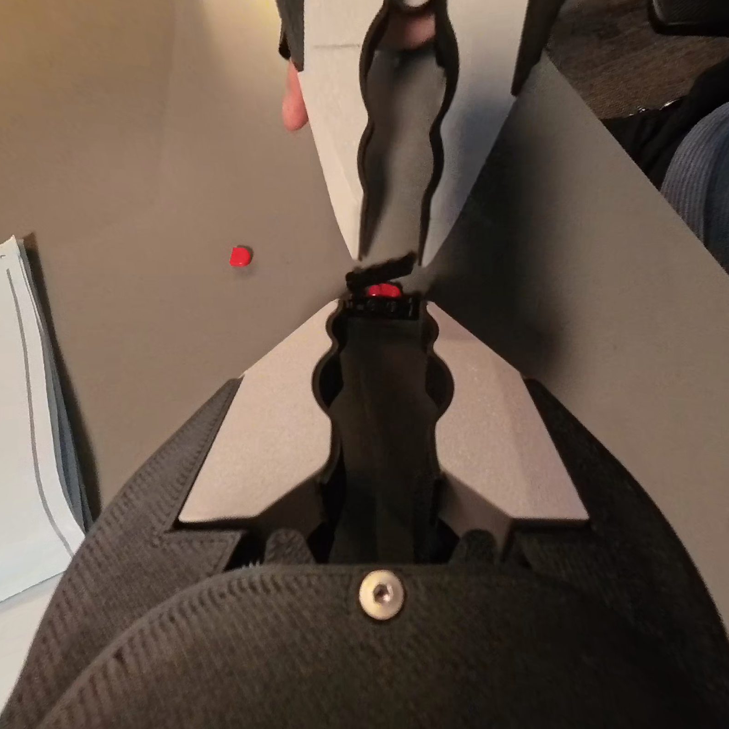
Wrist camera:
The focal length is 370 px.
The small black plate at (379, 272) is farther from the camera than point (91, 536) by 0.091 m.
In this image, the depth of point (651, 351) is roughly 0.144 m.
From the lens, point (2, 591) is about 0.134 m away.
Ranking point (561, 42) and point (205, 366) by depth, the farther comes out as point (561, 42).
